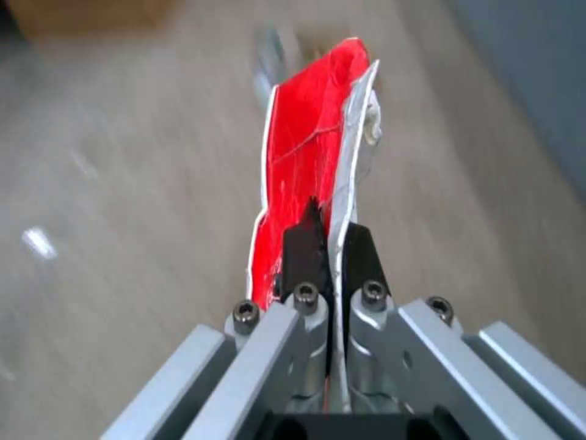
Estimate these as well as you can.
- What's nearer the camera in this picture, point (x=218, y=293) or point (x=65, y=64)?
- Going with point (x=218, y=293).
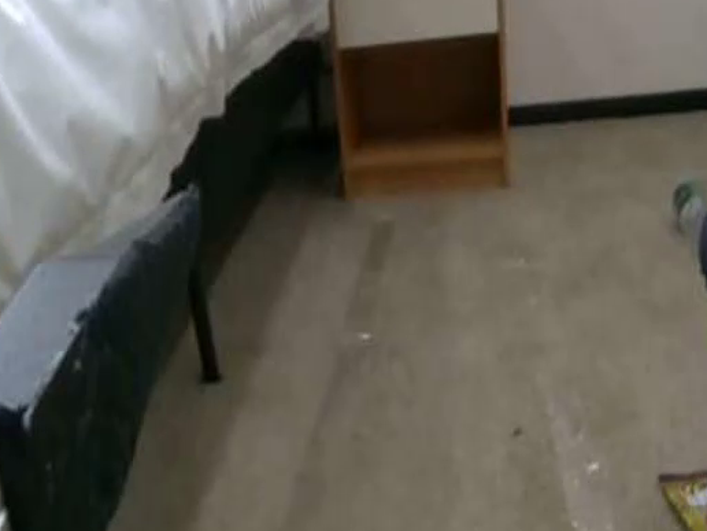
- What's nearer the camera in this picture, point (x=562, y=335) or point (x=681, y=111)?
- Going with point (x=562, y=335).
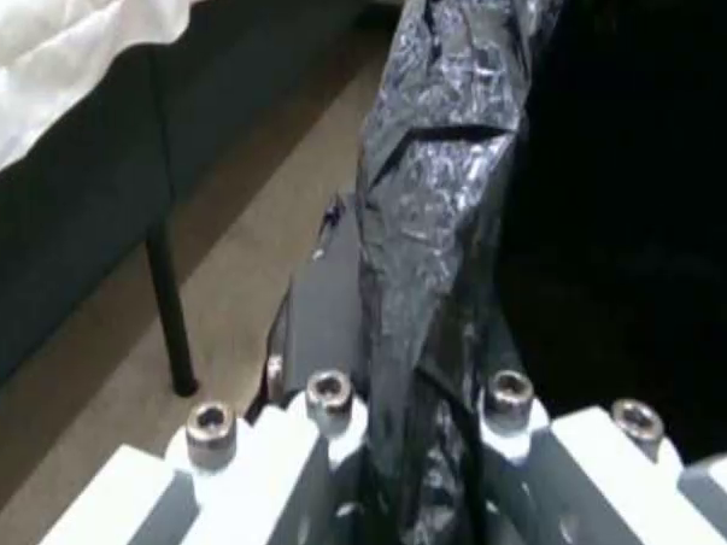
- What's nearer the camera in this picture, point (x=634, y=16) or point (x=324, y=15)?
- Going with point (x=634, y=16).
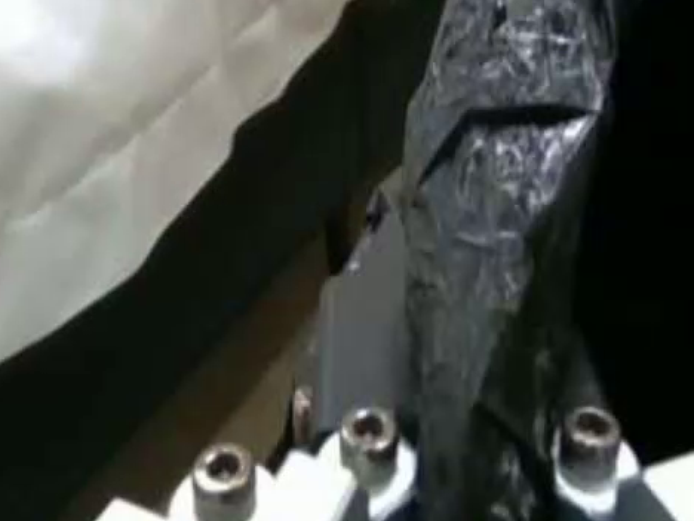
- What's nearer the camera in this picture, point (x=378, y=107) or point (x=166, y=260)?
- Going with point (x=166, y=260).
